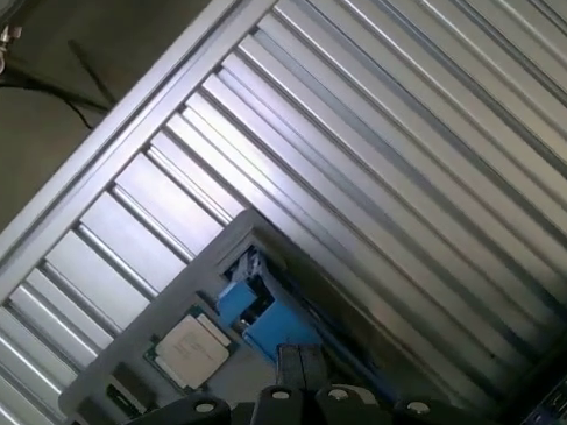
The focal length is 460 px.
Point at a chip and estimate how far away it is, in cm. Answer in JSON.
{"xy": [189, 351], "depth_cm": 31.8}
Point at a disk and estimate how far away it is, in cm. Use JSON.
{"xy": [284, 326], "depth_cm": 18.1}
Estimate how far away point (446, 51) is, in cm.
34.0
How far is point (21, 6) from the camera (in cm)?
108.5
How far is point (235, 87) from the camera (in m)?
0.34
